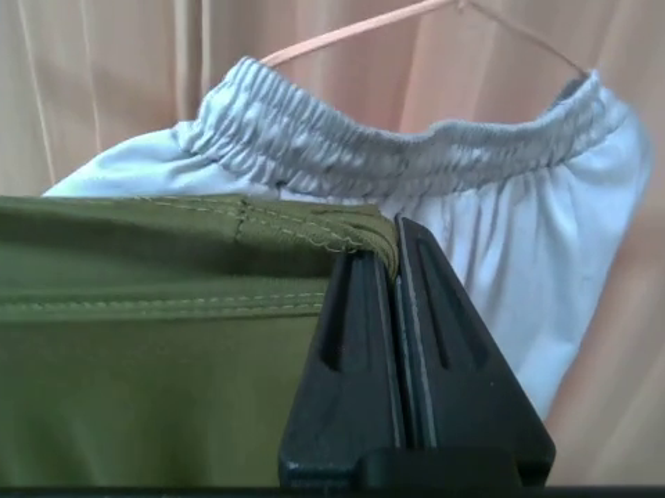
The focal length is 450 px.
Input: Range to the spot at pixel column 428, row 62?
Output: approximately 18.7 inches
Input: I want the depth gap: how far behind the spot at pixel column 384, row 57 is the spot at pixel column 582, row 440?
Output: approximately 5.4 inches
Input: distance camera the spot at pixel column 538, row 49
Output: approximately 17.1 inches
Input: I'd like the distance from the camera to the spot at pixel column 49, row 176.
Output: approximately 29.9 inches
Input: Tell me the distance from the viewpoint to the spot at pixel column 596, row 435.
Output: approximately 24.2 inches
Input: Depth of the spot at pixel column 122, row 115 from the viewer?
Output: approximately 24.9 inches
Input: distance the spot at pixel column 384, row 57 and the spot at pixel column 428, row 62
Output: approximately 2.0 inches
